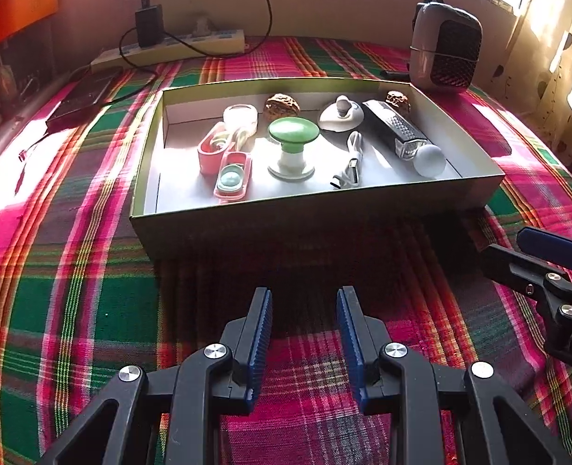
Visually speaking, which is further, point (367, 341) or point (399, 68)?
point (399, 68)

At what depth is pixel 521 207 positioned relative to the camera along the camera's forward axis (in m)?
0.196

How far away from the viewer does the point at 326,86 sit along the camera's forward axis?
23.8 cm

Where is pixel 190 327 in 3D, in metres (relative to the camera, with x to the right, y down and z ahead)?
(-0.046, 0.045, 0.128)

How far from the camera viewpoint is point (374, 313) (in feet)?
0.451

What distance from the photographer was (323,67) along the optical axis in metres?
0.351

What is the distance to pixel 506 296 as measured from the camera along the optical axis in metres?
0.143

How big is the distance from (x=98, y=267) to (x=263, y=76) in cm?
28.2

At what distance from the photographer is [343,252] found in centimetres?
16.0

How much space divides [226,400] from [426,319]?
0.371ft

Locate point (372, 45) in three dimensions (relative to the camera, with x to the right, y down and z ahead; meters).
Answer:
(0.172, -0.383, 0.482)

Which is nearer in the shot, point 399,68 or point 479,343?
point 479,343

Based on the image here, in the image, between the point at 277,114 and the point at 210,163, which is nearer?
the point at 210,163

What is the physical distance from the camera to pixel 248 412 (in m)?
0.067

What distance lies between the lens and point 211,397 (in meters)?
0.065

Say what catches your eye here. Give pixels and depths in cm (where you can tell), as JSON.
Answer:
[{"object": "green-topped stand", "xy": [293, 138], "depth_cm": 17.2}, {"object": "USB cable", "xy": [348, 176]}, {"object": "grater", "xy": [392, 124], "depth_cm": 21.0}, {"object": "white knob dish", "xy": [342, 115], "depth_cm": 21.9}, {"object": "shallow box", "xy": [313, 213], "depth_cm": 14.4}, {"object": "white egg", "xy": [430, 161], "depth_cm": 19.2}]

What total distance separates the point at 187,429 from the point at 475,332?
150 millimetres

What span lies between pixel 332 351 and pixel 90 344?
12.2 cm
